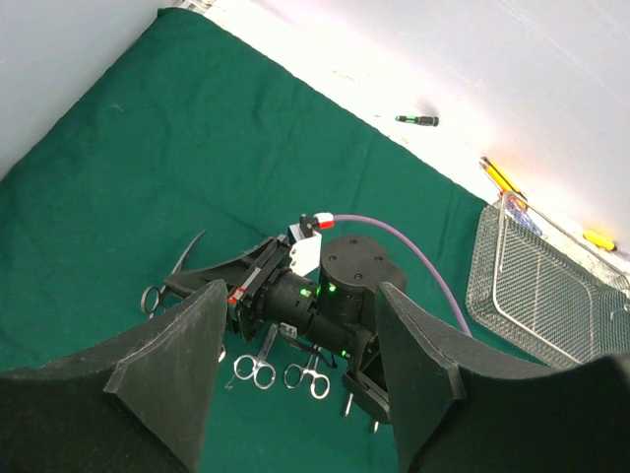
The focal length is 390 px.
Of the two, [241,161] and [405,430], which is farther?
[241,161]

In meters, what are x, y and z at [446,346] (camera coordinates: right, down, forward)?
(0.028, 0.023, 0.085)

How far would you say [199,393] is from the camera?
11.4 cm

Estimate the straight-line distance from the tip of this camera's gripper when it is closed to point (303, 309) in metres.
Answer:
0.222

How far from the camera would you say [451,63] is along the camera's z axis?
67.1 centimetres

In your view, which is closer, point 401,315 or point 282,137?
point 401,315

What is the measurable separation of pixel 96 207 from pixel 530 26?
66.6 centimetres

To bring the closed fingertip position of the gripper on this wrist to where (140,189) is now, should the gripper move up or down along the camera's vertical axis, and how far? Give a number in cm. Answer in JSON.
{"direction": "up", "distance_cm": 8.3}

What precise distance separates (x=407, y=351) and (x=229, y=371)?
15.41 inches

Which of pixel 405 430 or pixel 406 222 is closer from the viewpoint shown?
pixel 405 430

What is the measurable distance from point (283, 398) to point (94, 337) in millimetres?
221

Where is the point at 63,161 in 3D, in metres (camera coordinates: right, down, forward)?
(-0.300, -0.094, 0.449)

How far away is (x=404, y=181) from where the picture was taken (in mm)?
674

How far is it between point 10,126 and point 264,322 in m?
0.347

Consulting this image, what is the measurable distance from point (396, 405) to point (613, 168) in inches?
33.72

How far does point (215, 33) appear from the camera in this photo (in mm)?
610

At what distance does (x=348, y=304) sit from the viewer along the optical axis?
12.41 inches

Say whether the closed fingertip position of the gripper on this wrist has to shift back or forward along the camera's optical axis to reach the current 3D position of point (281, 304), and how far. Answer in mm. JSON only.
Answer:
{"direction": "forward", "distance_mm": 223}

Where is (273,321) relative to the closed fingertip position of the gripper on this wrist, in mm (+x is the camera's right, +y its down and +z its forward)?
(-38, 61, 235)

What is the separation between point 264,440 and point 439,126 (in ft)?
2.112

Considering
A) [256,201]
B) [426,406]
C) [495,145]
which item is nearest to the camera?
[426,406]

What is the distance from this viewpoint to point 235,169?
1.777 ft

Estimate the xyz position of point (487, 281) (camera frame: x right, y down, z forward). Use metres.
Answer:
(0.268, 0.063, 0.608)

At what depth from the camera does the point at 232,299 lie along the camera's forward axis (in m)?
0.358

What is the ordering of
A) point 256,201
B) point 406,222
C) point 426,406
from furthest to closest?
point 406,222, point 256,201, point 426,406

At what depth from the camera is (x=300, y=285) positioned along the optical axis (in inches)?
15.00

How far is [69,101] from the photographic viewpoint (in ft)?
1.604
